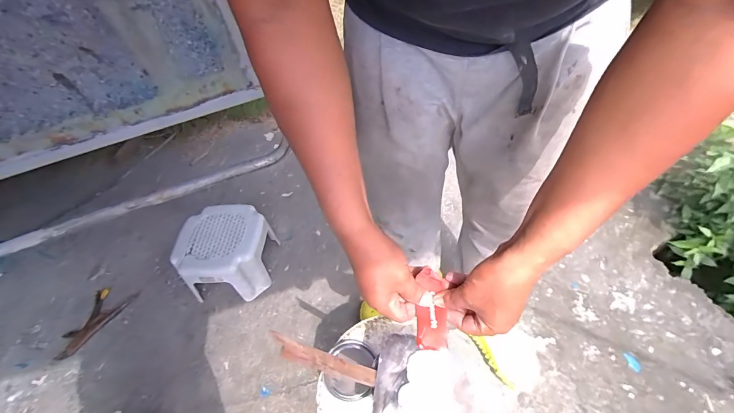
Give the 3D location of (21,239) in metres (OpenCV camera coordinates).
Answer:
(-0.794, 0.077, 0.799)

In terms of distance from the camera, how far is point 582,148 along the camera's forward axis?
1.023ft

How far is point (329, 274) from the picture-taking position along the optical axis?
1160 mm

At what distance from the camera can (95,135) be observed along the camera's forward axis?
25.66 inches

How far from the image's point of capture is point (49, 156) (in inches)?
25.68

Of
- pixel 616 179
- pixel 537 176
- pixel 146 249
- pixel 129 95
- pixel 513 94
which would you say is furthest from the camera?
pixel 146 249

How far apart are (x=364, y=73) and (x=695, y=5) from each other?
345 mm

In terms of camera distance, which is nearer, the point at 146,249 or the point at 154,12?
the point at 154,12

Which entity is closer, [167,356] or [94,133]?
[94,133]

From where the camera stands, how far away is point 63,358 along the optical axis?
102.2cm

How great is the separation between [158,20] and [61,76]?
0.615ft

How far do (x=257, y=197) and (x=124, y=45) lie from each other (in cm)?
91.5

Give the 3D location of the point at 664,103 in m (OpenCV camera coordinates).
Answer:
(0.225, -0.078, 0.263)

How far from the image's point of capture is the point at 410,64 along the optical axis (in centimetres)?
47.2

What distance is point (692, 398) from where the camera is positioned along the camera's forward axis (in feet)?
2.81

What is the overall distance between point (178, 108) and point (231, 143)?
110.2cm

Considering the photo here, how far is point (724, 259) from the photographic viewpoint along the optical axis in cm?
118.2

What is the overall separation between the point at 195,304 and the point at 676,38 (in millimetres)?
1253

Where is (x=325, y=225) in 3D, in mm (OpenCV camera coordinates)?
(-155, 72, 1304)

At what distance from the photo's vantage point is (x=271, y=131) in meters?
1.78

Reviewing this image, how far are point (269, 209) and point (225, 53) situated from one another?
32.78 inches

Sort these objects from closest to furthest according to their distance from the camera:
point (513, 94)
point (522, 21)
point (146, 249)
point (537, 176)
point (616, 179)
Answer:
point (616, 179) < point (522, 21) < point (513, 94) < point (537, 176) < point (146, 249)

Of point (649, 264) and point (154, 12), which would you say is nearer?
point (154, 12)
